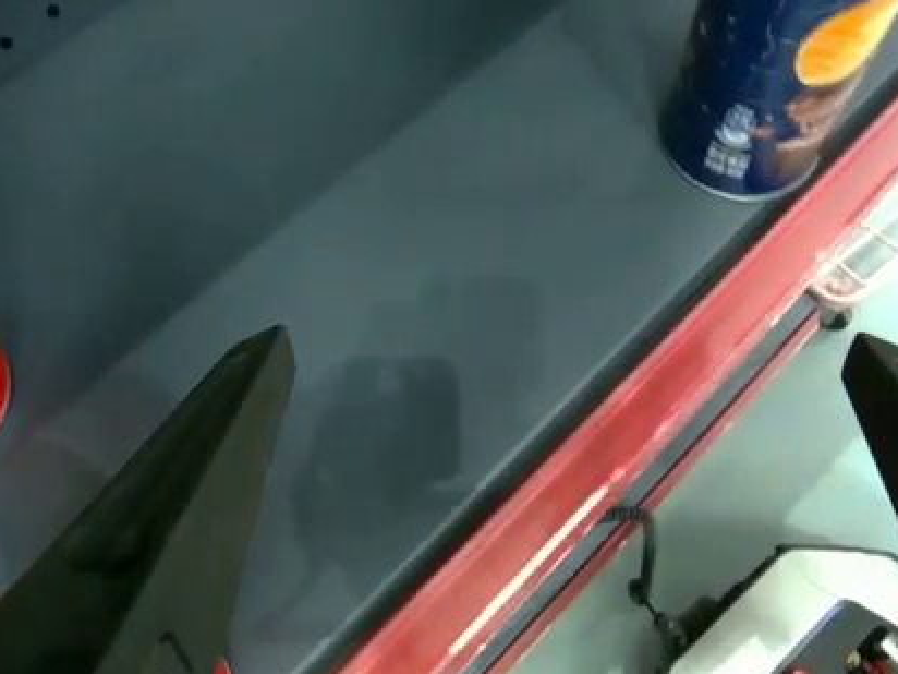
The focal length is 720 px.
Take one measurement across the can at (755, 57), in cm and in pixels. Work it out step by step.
Actual span ≈ 6.1 cm
Opposite edges: (693, 24), (844, 105)
Span in pixels = √((844 − 693)² + (105 − 24)²) = 171 px
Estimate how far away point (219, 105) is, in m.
0.320
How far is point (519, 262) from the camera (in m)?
0.289
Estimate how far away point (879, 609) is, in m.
0.982
